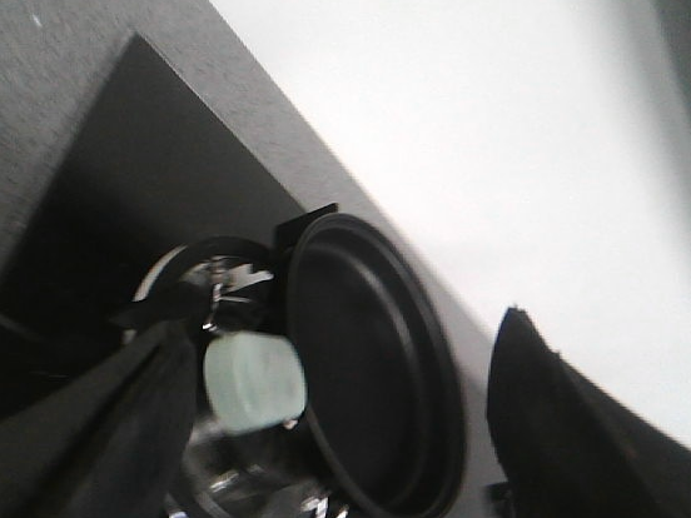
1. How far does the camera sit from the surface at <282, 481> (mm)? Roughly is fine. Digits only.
315
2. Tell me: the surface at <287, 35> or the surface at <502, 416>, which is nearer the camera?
surface at <502, 416>
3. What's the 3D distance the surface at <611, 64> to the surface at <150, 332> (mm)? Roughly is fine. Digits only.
460
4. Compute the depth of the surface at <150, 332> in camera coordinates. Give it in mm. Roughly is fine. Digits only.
101
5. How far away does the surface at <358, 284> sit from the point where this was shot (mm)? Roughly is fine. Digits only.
372
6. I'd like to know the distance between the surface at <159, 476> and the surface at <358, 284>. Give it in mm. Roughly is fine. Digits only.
279
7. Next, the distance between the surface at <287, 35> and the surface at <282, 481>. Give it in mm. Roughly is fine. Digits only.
319
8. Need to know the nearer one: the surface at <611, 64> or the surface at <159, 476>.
surface at <159, 476>
